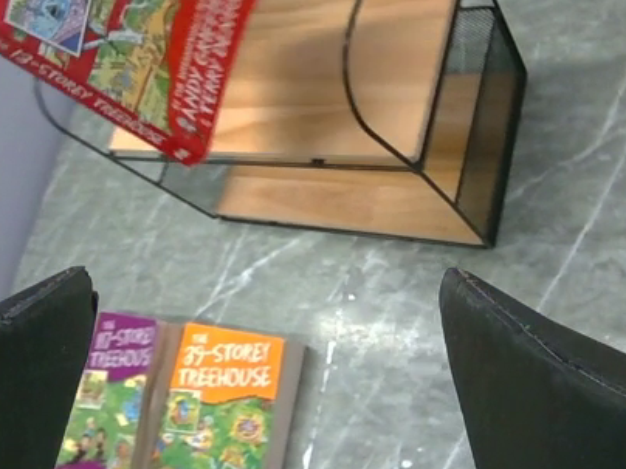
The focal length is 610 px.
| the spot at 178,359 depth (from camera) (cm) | 59 |
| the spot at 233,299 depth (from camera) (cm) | 61 |
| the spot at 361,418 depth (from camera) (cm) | 50 |
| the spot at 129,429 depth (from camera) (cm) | 58 |
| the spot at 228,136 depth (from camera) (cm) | 44 |
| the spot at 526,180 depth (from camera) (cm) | 49 |
